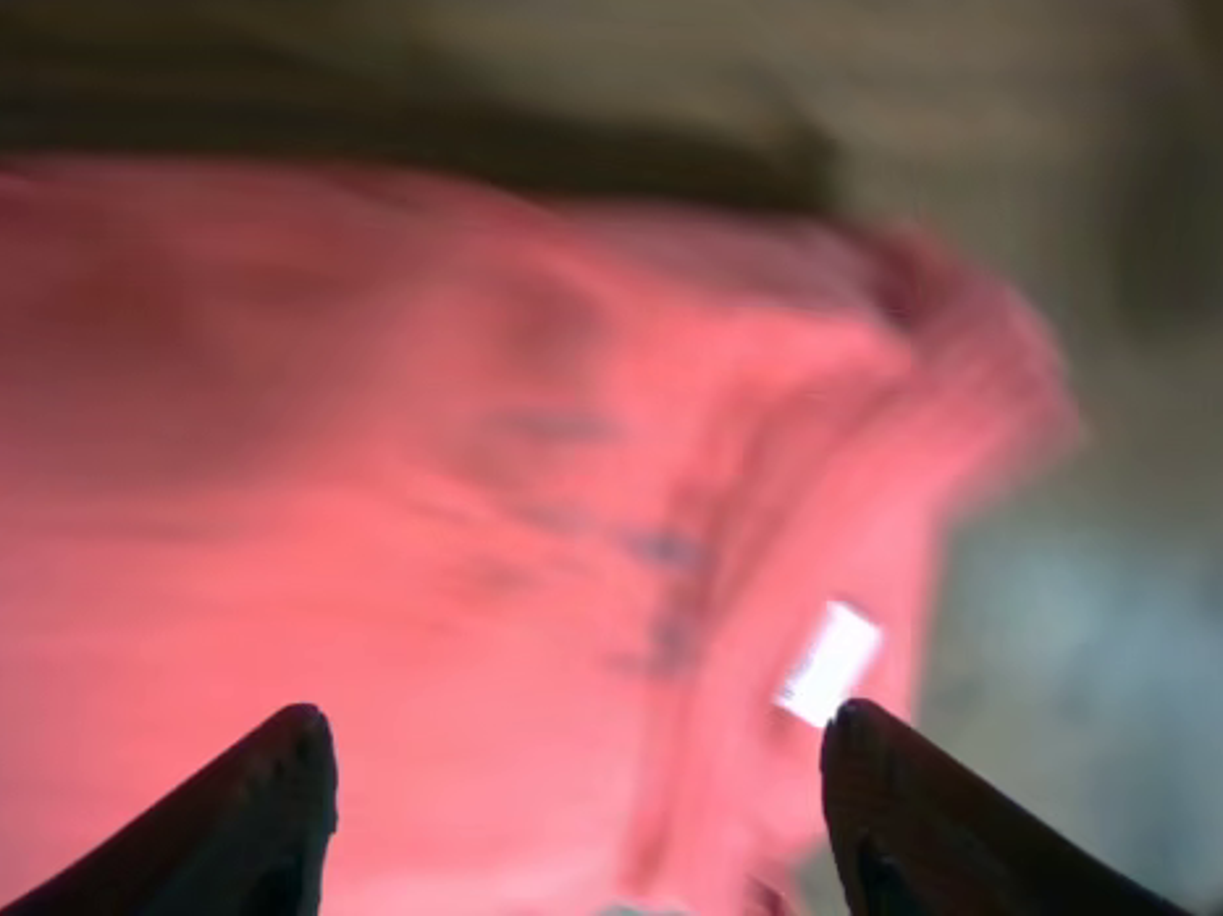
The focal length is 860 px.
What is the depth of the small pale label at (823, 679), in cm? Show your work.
Physical span ~ 3.1 cm
Endpoints: (803, 717), (858, 615)
Apparent span = sqrt((858 - 803)**2 + (717 - 615)**2) = 116 px
Depth = focal length * physical span / apparent span = 860 * 3.1 / 116 = 23.0 cm
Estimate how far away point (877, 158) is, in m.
0.253
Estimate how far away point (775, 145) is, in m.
0.236
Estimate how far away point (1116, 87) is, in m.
0.294
